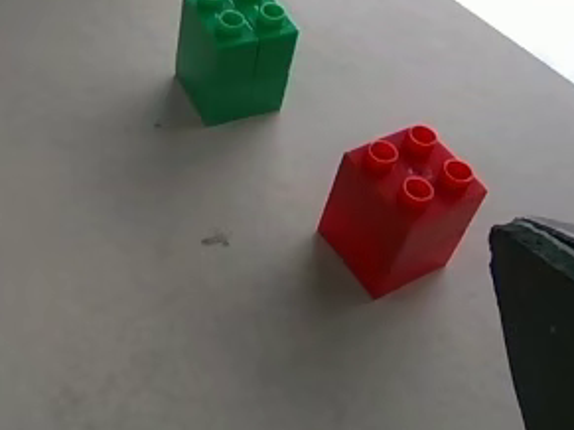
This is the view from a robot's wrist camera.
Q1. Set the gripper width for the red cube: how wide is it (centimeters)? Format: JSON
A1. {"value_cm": 4.6}

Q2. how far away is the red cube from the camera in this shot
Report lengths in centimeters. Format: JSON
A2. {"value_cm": 21.1}

